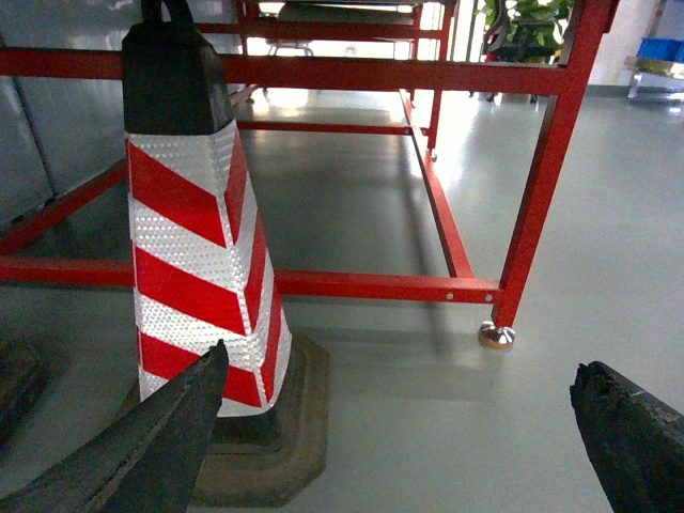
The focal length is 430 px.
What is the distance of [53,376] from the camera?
832 millimetres

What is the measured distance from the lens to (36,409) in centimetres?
76.5

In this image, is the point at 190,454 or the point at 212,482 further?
the point at 212,482

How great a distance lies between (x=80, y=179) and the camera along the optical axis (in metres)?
1.453

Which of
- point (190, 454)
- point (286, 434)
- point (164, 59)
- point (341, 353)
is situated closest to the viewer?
point (190, 454)

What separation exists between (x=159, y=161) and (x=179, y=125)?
48 millimetres

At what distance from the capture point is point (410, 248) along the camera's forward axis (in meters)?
1.289

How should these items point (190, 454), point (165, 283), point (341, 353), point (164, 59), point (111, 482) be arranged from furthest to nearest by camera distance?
1. point (341, 353)
2. point (165, 283)
3. point (164, 59)
4. point (190, 454)
5. point (111, 482)

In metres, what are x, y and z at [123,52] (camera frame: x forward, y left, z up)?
(0.448, 0.238, 0.224)

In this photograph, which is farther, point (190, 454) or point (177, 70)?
point (177, 70)

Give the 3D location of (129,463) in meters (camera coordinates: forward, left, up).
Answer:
(0.066, 0.034, -0.031)

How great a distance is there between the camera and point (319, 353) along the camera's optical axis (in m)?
0.868

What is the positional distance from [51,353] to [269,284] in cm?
55.6

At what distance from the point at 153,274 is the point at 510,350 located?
740 mm

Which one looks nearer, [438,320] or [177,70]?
[177,70]

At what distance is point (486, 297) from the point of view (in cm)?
88.8

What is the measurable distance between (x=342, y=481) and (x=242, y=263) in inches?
15.26

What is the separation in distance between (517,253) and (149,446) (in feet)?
2.761

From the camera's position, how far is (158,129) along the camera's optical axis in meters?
0.477

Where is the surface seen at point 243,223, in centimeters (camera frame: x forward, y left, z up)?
(56.6, 14.0, 5.4)

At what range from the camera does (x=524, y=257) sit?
0.832m

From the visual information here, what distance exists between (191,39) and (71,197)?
99.9 centimetres

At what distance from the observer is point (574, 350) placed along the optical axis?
3.087 feet
